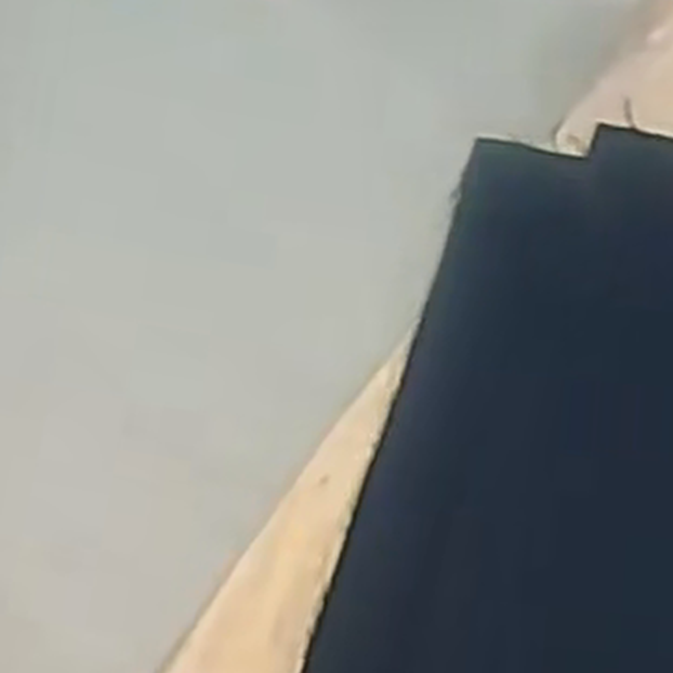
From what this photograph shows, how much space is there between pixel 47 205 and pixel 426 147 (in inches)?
5.61

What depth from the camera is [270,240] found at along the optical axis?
0.514 metres

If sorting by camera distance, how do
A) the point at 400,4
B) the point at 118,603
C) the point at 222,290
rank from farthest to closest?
the point at 400,4, the point at 222,290, the point at 118,603

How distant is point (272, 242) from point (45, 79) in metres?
0.107

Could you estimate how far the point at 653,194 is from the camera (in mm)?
517

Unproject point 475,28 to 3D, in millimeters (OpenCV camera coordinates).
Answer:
(56, -125, 557)

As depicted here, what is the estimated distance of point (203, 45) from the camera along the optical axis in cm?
55.2

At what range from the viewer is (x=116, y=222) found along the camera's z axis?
0.508 m

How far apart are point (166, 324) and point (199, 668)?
0.118 m

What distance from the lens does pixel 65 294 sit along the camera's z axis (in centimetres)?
49.3

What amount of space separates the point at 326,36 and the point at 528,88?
3.35 inches

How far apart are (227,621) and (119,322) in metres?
0.110

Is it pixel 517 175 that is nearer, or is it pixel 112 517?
pixel 112 517

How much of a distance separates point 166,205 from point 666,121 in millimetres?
195

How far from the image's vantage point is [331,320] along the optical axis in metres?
0.501

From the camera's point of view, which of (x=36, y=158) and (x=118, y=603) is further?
(x=36, y=158)

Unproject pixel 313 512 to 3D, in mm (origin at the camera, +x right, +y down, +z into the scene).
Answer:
(-7, 58, 471)

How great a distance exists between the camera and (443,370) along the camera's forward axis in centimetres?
48.9

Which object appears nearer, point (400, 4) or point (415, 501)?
point (415, 501)

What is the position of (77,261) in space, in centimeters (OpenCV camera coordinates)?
(-9.1, -2.7, 49.8)

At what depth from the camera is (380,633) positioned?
0.450m

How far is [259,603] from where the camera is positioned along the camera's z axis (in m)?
0.459

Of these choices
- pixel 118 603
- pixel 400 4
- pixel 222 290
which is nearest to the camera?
pixel 118 603
